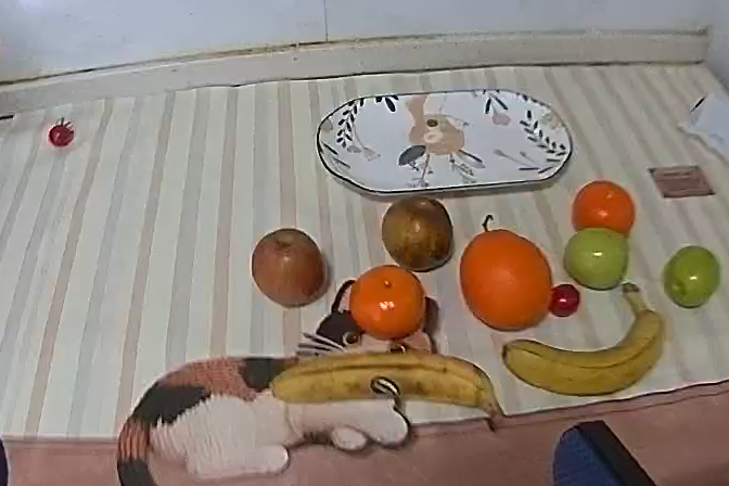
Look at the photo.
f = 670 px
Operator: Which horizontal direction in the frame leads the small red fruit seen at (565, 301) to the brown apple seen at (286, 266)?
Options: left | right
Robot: left
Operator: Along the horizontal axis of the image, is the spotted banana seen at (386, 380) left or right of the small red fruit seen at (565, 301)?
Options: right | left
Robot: left
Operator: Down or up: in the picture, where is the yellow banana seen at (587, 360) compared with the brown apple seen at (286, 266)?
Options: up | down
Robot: down
